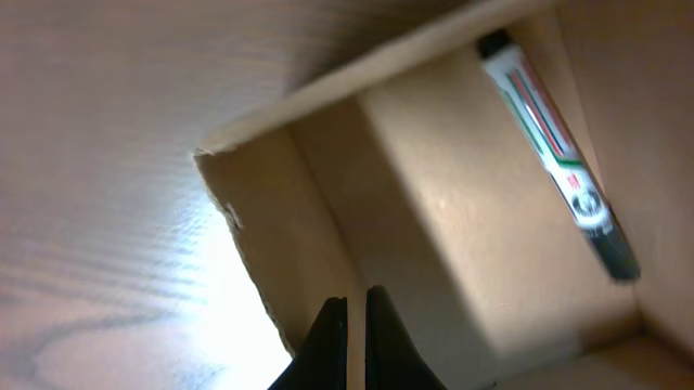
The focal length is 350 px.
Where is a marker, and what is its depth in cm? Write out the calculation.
Pixel: (506, 65)
Opposite edges: (545, 167), (576, 148)
Apparent span = √((576 − 545)² + (167 − 148)²) = 36 px
True span ≈ 1.7 cm
Distance = focal length × true span / apparent span = 350 × 1.7 / 36 = 16.5 cm
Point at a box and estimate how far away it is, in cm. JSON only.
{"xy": [380, 184], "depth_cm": 17.6}
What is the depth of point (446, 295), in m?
0.192
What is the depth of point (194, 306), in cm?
19.2
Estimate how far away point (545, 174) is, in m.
0.175
